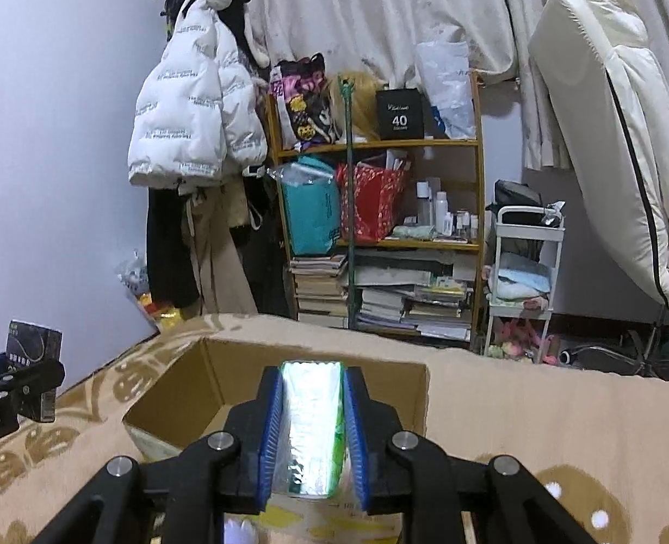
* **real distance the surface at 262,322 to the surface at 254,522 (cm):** 42.2
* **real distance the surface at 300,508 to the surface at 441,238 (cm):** 98.0
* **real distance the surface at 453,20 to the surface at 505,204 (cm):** 66.7
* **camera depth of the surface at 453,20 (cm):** 83.9
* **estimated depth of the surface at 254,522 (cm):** 23.8
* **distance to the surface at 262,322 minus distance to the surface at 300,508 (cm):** 43.6
